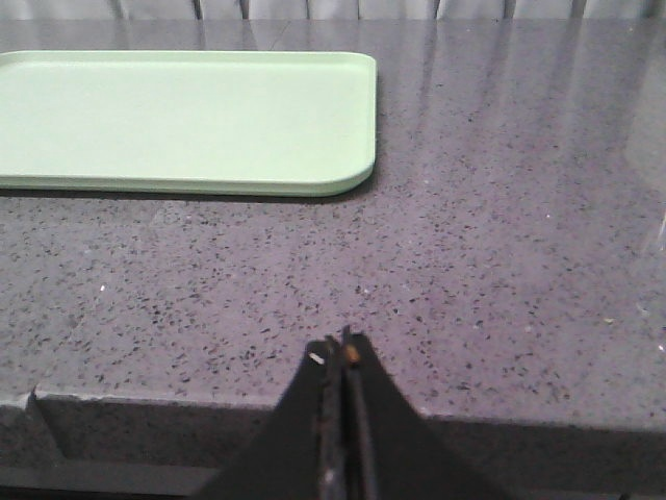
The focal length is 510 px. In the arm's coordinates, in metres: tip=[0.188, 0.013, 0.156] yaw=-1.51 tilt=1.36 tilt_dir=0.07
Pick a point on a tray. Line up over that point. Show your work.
Tray: at (107, 120)
Where the gripper would land: below the picture
Error right in the picture ≈ -0.170 m
Error up in the picture ≈ 0.285 m
Picture right, in the arm's axes = (cos(yaw), sin(yaw)) = (cos(-1.51), sin(-1.51)) = (0.061, -0.998)
Picture up, in the arm's axes = (-sin(yaw), cos(yaw)) = (0.998, 0.061)
Move = error right × picture right + error up × picture up = -0.170 × (0.061, -0.998) + 0.285 × (0.998, 0.061) = (0.274, 0.187) m
Goal = tip + move = (0.188, 0.013) + (0.274, 0.187) = (0.462, 0.200) m
Distance to move = √(0.274² + 0.187²) = 0.332 m
Already lined up (within 0.02 m)? 0.332 ≥ 0.02, so no
